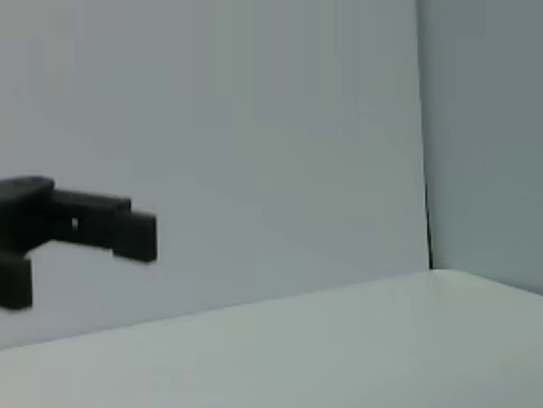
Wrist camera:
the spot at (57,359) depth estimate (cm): 83.2
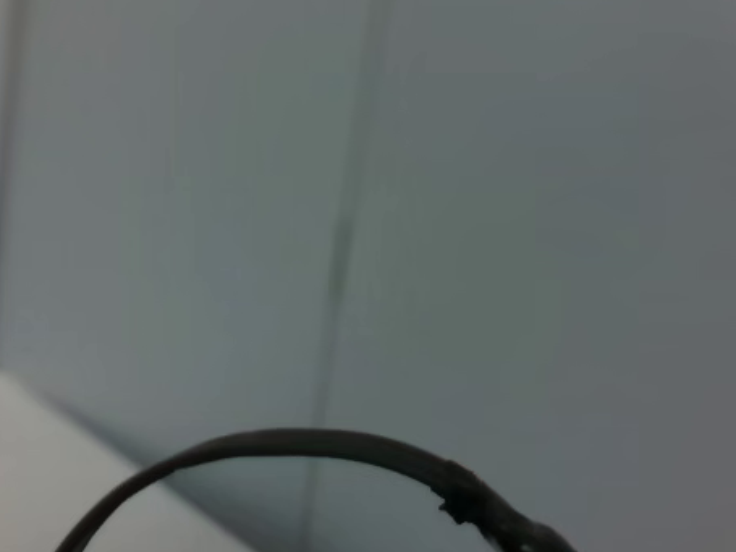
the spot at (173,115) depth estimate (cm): 65.0
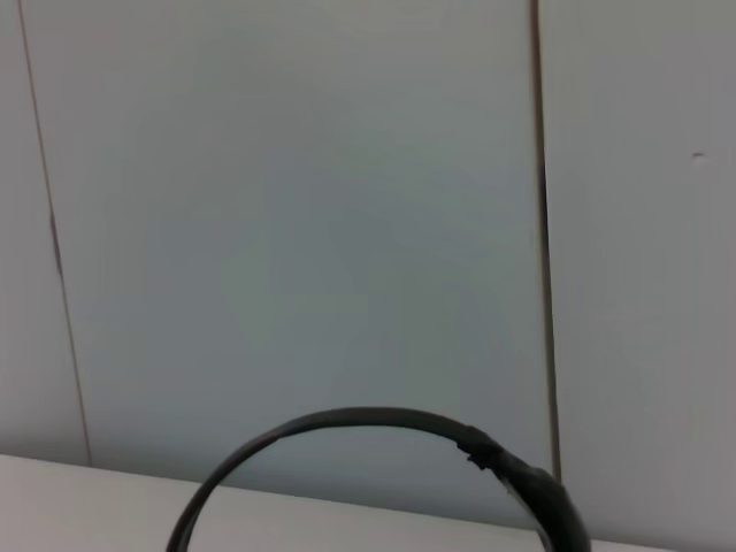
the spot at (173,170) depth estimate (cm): 50.2
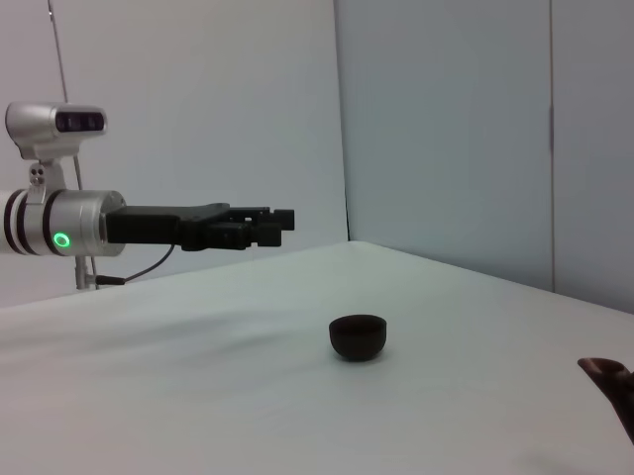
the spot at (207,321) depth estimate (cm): 65.9
